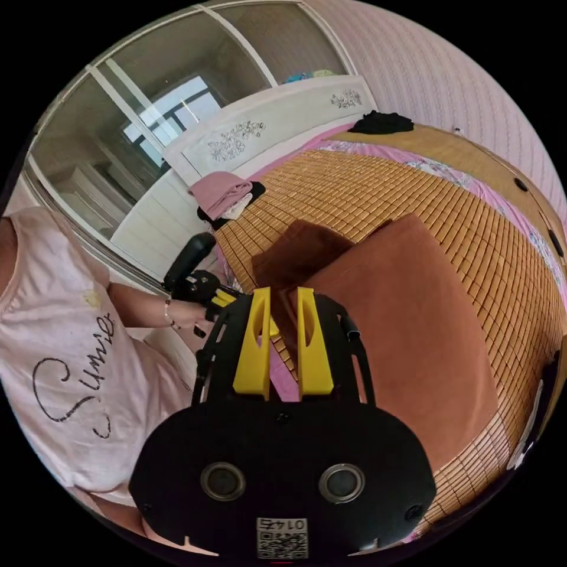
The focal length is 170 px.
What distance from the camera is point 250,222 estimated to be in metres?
0.635

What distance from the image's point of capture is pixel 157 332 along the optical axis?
34.4cm

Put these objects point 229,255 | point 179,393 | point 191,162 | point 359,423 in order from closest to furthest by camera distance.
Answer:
point 359,423 → point 179,393 → point 229,255 → point 191,162

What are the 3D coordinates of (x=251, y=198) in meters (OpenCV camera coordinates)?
(-0.154, -0.417, 0.698)

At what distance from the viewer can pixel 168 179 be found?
2.760 feet

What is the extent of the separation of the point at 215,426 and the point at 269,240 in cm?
52.4

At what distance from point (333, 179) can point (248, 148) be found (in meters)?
0.705

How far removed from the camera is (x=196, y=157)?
75.6 centimetres

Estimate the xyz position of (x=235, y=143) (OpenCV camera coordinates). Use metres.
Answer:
(-0.312, -0.929, 0.799)

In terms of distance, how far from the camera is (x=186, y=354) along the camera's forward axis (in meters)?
0.344

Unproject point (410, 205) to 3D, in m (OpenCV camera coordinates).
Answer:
(0.379, -0.249, 0.374)

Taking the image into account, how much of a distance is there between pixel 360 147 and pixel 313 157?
286 mm

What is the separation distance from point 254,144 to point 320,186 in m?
0.701

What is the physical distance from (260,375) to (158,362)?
344mm

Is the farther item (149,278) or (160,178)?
(149,278)

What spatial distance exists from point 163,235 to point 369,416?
1.506 meters

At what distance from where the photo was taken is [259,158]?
3.028 feet

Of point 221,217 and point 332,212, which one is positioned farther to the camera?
point 221,217

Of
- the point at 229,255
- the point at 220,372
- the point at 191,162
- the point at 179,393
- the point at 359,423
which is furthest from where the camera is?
the point at 191,162

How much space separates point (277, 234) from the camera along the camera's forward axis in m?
0.525

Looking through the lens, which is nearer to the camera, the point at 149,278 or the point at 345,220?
the point at 345,220

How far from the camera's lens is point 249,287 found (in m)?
0.456

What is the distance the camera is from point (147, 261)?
111.1 centimetres
